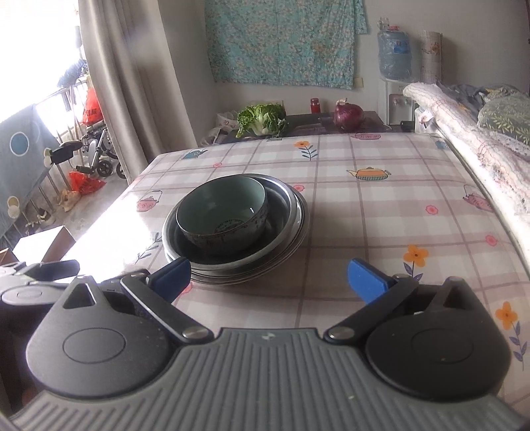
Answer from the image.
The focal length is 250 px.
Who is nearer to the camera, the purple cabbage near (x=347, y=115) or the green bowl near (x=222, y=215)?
That's the green bowl.

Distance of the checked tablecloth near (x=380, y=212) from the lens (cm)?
33.8cm or so.

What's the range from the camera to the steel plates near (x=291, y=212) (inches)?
11.1in from the camera.

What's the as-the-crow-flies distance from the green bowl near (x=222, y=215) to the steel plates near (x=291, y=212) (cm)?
Approximately 11.0cm.

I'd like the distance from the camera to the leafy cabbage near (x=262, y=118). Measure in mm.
744mm.

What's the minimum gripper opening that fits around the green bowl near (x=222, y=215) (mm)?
Maybe 108mm.

